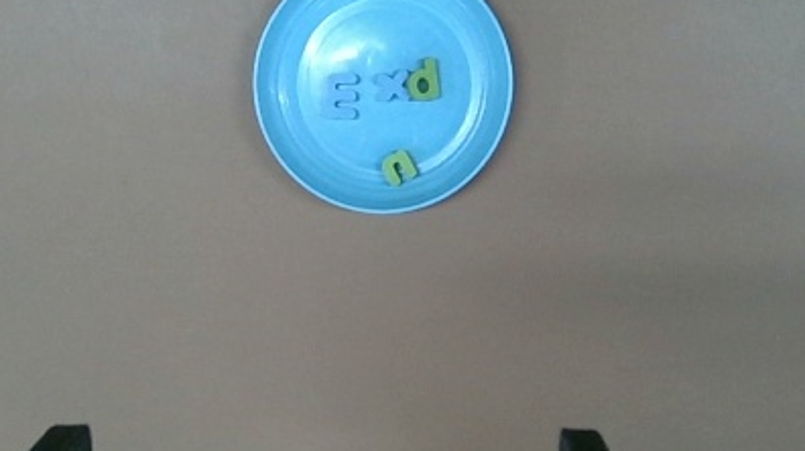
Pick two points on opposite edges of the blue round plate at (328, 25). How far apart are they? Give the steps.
Actual size ≈ 20.2 cm
Edges: (253, 84), (515, 84)
Apparent size = 515 - 253 = 262 px
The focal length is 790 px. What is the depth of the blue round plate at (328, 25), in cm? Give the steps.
Distance = focal length · actual size / apparent size = 790 · 20.2 / 262 = 60.9 cm
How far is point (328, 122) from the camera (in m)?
0.628
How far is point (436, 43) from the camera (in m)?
0.614
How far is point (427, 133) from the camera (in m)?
0.625
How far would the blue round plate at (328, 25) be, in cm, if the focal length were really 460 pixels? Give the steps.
Distance = focal length · actual size / apparent size = 460 · 20.2 / 262 = 35.5 cm
